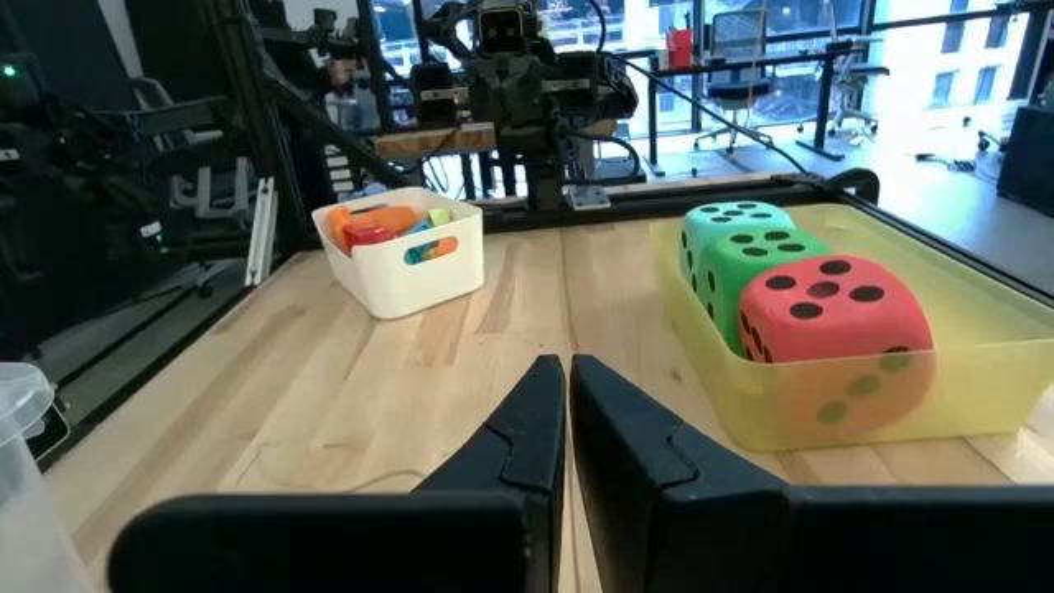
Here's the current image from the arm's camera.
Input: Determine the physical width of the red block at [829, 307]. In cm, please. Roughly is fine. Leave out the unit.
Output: 7
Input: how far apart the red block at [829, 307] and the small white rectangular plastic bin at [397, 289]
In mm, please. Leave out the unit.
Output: 363
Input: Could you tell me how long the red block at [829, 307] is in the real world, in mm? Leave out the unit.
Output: 104
